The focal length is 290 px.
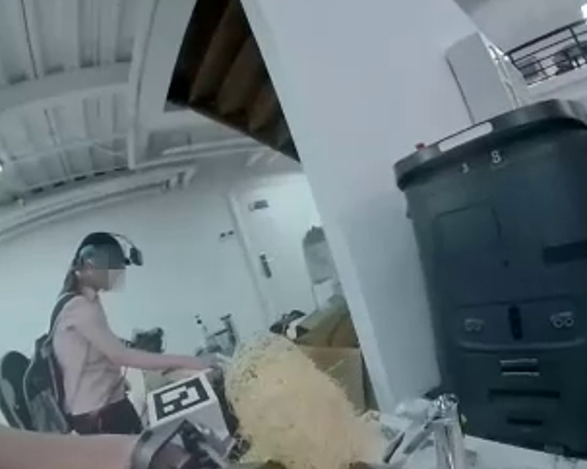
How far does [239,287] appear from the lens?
3564mm

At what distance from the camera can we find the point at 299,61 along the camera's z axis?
99.9cm

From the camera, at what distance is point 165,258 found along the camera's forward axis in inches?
128.84

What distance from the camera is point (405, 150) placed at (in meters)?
1.177

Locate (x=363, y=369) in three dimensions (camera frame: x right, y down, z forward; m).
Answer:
(0.247, 0.469, 0.935)

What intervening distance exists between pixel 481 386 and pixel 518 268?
356 mm

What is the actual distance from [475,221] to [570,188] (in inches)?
8.94

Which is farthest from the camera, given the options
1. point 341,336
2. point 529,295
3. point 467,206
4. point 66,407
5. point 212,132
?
point 212,132

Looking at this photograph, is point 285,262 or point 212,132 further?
point 285,262

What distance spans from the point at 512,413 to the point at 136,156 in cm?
317.6

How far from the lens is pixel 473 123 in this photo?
165.1cm

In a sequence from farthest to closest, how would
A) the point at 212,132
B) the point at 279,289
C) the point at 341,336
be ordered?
the point at 279,289
the point at 212,132
the point at 341,336

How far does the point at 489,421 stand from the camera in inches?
24.25

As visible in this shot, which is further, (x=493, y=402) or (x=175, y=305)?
(x=175, y=305)

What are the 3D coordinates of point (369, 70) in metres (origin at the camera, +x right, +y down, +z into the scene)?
(0.294, -0.691, 1.189)

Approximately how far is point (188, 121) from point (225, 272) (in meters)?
1.751

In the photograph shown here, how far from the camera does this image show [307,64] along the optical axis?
3.320ft

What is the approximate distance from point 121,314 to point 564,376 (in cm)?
353.2

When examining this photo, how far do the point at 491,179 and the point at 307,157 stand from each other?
56.2cm

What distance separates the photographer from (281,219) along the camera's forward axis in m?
4.013

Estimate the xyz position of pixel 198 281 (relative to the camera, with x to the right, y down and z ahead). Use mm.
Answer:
(-1122, 523, 3371)

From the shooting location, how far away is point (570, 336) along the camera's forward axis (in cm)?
47.0

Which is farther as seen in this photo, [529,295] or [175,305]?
[175,305]
